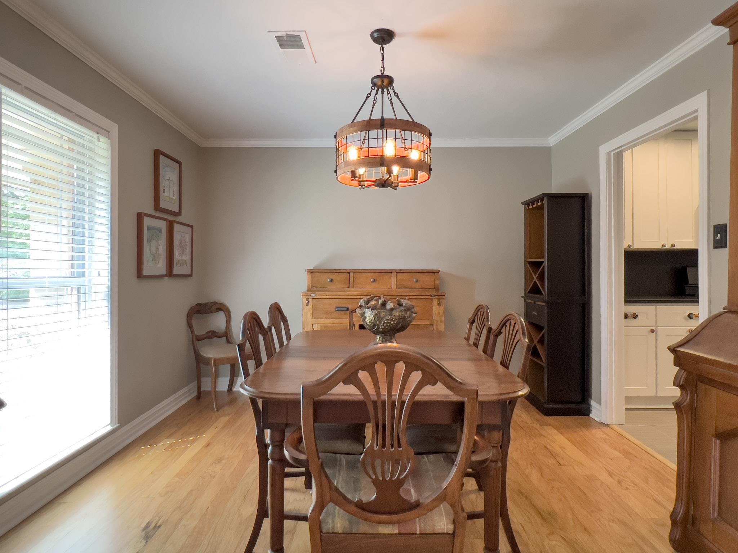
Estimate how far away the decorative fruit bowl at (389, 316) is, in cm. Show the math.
Endpoints: (355, 312), (416, 312)
Actual size ≈ 28.2 cm
Size in the image = 416 - 355 = 61 px
Focal length ≈ 430 px
Depth = focal length × actual size / size in the image = 430 × 28.2 / 61 = 198.8 cm
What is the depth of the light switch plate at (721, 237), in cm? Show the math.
Endpoints: (720, 223), (720, 248)
Actual size ≈ 12.8 cm
Size in the image = 248 - 223 = 25 px
Depth = focal length × actual size / size in the image = 430 × 12.8 / 25 = 220.2 cm
